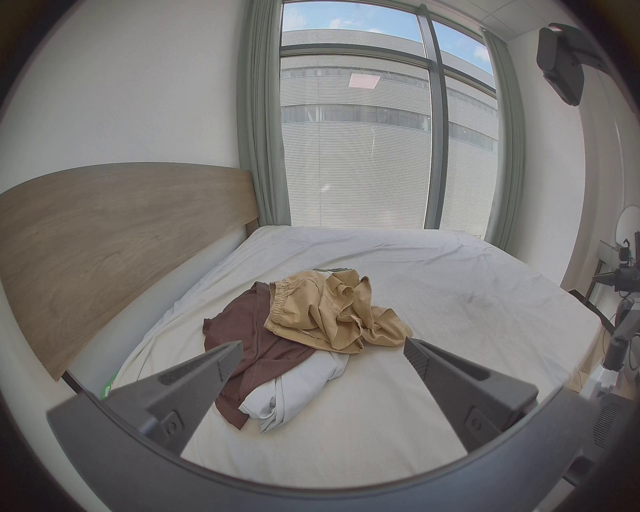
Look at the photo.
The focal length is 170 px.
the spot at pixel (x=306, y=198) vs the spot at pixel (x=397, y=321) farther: The spot at pixel (x=306, y=198)
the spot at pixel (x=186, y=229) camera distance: 591 mm
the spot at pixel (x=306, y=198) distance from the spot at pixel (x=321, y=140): 523 mm
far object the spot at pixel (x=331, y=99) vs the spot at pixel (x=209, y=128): The spot at pixel (x=331, y=99)
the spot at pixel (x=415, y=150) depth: 1296 mm
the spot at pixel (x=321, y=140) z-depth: 1297 mm
